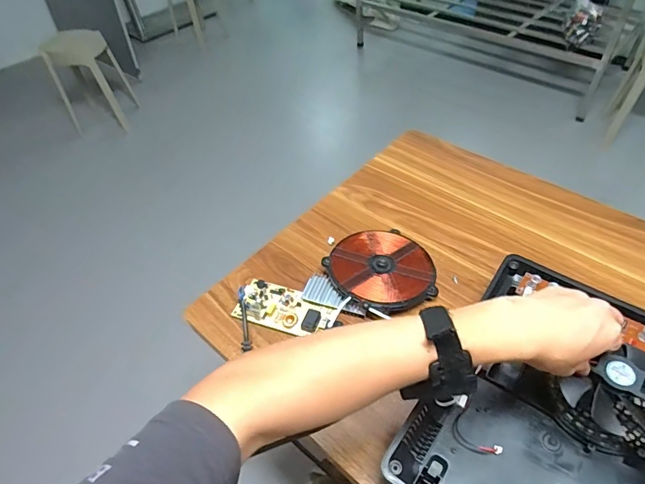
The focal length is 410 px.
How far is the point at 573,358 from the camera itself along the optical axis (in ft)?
1.14

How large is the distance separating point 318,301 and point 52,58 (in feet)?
6.99

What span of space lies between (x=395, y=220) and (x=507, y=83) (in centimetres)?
220.0

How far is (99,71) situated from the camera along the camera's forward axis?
2.13 metres

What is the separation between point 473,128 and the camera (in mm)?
2625

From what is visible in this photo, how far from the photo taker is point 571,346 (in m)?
0.34

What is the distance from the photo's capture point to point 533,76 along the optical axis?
91.47 inches

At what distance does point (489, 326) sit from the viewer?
334 mm

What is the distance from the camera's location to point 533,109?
2.37 m

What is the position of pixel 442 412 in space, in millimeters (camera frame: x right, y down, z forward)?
(138, 196, 468)

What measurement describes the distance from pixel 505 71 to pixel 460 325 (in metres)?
2.57

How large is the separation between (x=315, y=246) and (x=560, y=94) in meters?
2.21

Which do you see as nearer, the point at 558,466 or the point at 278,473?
the point at 558,466

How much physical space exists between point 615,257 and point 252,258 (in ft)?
1.86

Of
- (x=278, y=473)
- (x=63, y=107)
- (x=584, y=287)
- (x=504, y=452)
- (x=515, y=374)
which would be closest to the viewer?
(x=504, y=452)

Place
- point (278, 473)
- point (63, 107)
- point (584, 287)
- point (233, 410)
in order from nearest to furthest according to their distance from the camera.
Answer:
point (233, 410)
point (584, 287)
point (278, 473)
point (63, 107)

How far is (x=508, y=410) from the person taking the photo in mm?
469

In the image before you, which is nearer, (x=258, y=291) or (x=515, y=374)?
(x=515, y=374)

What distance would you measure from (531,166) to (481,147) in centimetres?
34.2

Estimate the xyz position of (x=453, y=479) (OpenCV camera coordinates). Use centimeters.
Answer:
(13.9, 25.1, 42.9)

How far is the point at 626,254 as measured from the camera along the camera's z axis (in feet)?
2.01

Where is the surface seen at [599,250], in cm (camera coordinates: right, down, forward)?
(43.1, 1.4, 62.3)

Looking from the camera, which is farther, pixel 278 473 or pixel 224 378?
pixel 278 473
